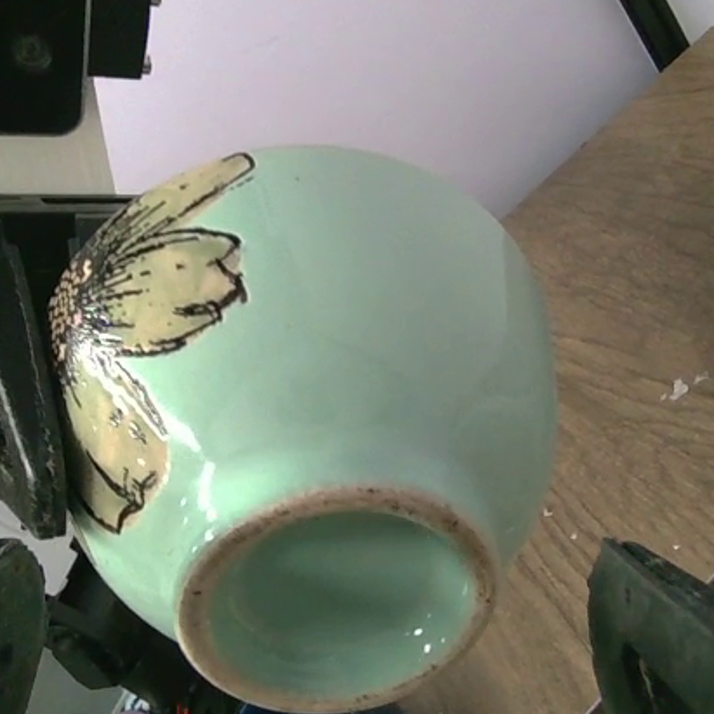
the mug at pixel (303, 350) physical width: 9.0 cm
